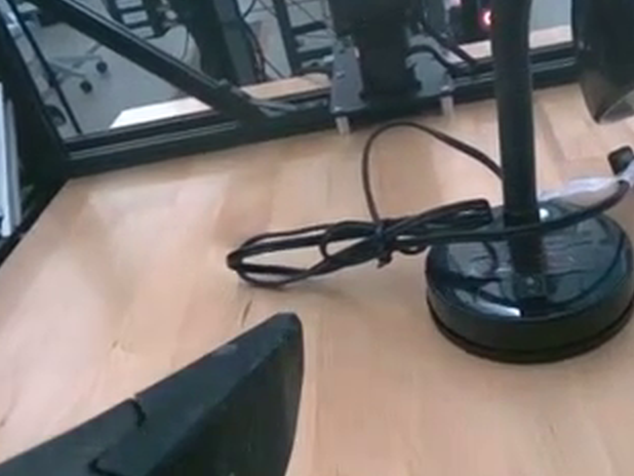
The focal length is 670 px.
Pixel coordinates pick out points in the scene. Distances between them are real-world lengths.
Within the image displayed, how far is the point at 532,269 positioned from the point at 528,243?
0.93 inches

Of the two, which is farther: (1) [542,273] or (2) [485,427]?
(1) [542,273]

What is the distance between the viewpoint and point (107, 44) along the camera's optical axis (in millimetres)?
665

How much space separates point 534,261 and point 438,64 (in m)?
0.38

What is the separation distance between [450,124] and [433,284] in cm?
29.0

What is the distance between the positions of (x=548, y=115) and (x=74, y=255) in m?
0.43

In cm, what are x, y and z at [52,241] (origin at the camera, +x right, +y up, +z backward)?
(-22.5, -0.3, -62.4)

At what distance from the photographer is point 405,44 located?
0.66 meters

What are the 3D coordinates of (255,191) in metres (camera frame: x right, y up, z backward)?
(-0.051, 0.041, -0.610)

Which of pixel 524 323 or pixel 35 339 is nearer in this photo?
pixel 524 323

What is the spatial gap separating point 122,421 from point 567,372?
30.3cm

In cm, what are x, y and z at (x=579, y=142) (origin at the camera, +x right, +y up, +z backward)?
(22.4, 8.2, -54.3)

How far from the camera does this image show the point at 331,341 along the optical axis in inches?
16.00

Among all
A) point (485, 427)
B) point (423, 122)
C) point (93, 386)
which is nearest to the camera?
point (485, 427)

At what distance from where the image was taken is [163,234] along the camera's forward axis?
1.912ft

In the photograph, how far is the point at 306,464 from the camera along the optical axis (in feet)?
1.09

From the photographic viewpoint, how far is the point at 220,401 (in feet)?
0.26

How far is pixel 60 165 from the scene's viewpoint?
2.410 ft

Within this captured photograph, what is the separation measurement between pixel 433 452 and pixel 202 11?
6.386 feet

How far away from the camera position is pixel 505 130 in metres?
0.38

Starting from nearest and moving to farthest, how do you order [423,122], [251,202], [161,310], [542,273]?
[542,273] → [161,310] → [251,202] → [423,122]

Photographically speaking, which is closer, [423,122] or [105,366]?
[105,366]

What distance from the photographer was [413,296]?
422 mm
